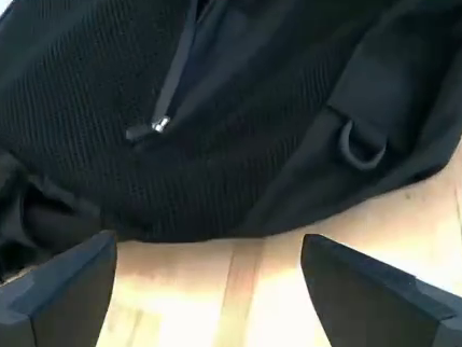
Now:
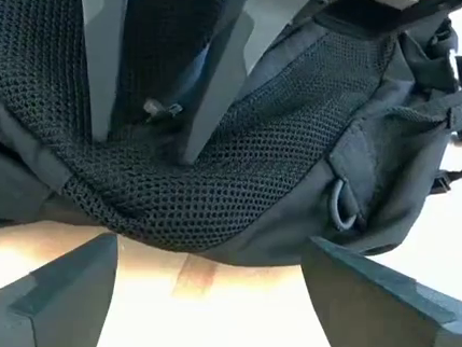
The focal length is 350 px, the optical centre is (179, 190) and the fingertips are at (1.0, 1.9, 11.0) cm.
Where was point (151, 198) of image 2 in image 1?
[161, 207]
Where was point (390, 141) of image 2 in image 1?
[421, 41]
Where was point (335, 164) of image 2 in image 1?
[338, 107]
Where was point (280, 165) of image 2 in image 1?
[276, 133]
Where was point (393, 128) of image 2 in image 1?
[421, 25]
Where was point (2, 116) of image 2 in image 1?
[49, 184]
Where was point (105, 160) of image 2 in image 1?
[120, 188]
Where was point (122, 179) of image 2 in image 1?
[135, 199]
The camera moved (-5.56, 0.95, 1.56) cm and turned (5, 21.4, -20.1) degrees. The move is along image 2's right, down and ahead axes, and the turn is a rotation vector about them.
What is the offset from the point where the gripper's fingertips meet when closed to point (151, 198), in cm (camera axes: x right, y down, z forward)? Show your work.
Same point in image 1: (161, 207)
Lens distortion: small
Without the rotation = (161, 207) rotated by (-5, -21.4, 20.1) degrees = (12, 208)
Parallax in x = 12 - 151 = -139 px
Pixels from centre = 12 - 179 = -167 px
Depth = (focal length * move right - pixels from centre * move ahead) / parallax = (350 * (-5.56) - (-167) * 1.56) / (-139) = (-1946 - (-260.52)) / (-139) = -1685.48 / (-139) = 12.1 cm
Right of the camera = (x - centre x) * depth / focal length = (151 - 179) * 12.1 / 350 = -1.0 cm
Down from the camera = (y - centre y) * depth / focal length = (198 - 190) * 12.1 / 350 = 0.3 cm
From the fingertips = (right, down, depth) - fingertips = (-1.0, 0.3, 12.1) - (1.0, 1.9, 11.0) = (-2.0, -1.6, 1.1) cm
Between the fingers? no
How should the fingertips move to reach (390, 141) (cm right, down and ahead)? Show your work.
Same point in image 1: (421, 41)
Lens distortion: small
Without the rotation = (421, 41) rotated by (-5, -21.4, 20.1) degrees = (284, 151)
Parallax in x = 284 - 390 = -106 px
Pixels from centre = 284 - 179 = 105 px
Depth = (focal length * move right - pixels from centre * move ahead) / parallax = (350 * (-5.56) - 105 * 1.56) / (-106) = (-1946 - 163.8) / (-106) = -2109.8 / (-106) = 19.9 cm
Right of the camera = (x - centre x) * depth / focal length = (390 - 179) * 19.9 / 350 = 12.0 cm
Down from the camera = (y - centre y) * depth / focal length = (141 - 190) * 19.9 / 350 = -2.8 cm
From the fingertips = (right, down, depth) - fingertips = (12.0, -2.8, 19.9) - (1.0, 1.9, 11.0) = (11.0, -4.7, 8.9) cm
Between the fingers? no
